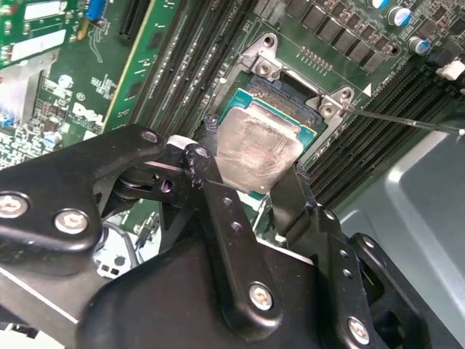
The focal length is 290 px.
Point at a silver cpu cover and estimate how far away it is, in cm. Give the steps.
Location: (259, 145)
Edges: (218, 130), (287, 168)
Span in the image = √((287 − 218)² + (168 − 130)²) = 79 px
Actual span ≈ 4.0 cm
Depth = focal length × actual span / span in the image = 290 × 4.0 / 79 = 14.7 cm
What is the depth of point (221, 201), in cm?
8.6
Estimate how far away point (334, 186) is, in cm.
20.9
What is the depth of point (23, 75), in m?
0.126
